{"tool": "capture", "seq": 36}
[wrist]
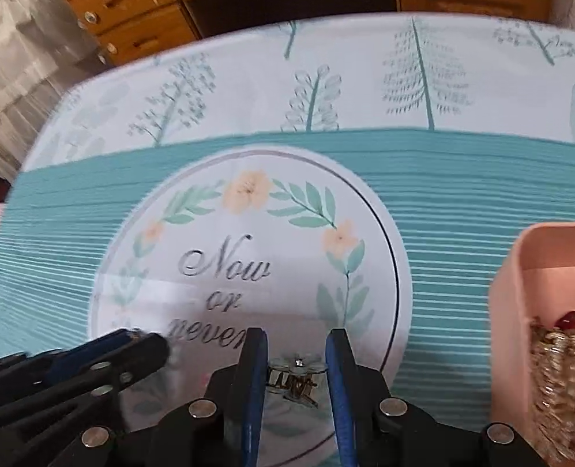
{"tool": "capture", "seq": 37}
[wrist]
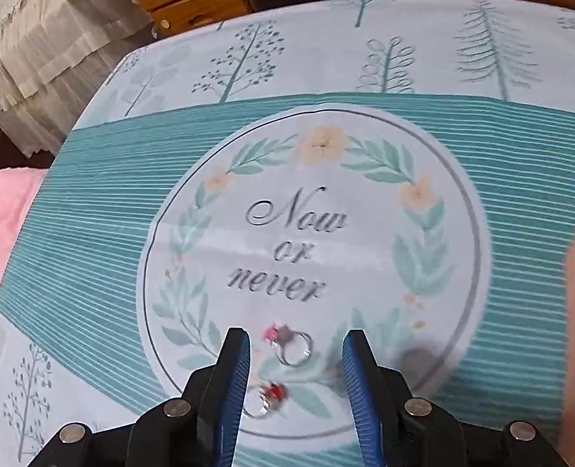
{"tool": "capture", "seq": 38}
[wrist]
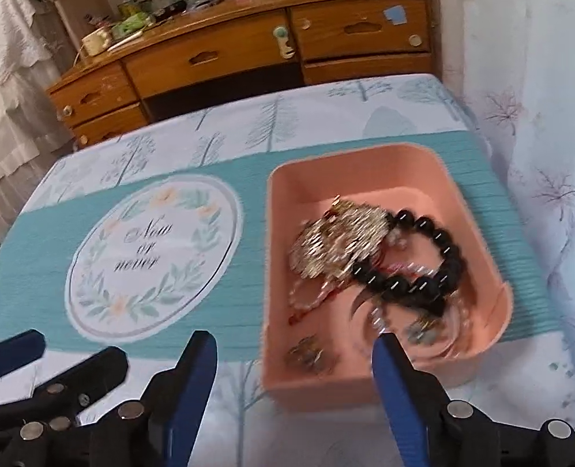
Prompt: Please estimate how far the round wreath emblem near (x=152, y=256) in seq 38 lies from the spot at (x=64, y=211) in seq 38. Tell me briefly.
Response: Around 9.1 inches.

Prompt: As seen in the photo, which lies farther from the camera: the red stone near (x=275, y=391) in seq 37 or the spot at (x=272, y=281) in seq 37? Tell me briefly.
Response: The spot at (x=272, y=281) in seq 37 is the more distant one.

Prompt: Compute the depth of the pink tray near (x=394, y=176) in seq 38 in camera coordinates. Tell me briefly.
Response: It's roughly 11.3 inches from the lens.

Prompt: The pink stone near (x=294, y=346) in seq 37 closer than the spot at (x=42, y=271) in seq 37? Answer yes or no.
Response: Yes.

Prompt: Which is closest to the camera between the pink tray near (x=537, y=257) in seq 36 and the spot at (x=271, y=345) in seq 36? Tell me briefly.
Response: The nearer one is the pink tray near (x=537, y=257) in seq 36.

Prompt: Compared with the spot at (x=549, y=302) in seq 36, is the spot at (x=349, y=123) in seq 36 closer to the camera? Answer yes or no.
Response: No.

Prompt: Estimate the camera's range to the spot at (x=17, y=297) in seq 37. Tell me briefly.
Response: The camera is 10.8 inches from the spot at (x=17, y=297) in seq 37.

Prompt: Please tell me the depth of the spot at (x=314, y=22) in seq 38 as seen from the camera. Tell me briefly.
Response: Its depth is about 30.2 inches.

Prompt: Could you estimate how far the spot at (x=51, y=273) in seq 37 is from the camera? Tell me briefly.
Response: Depth: 10.2 inches.

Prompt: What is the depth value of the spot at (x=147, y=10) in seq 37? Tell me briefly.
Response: Around 33.1 inches.

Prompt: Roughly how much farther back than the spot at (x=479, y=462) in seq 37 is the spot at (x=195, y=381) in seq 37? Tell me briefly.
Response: by 1.2 inches

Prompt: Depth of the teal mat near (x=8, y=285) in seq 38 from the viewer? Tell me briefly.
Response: It's 14.2 inches away.

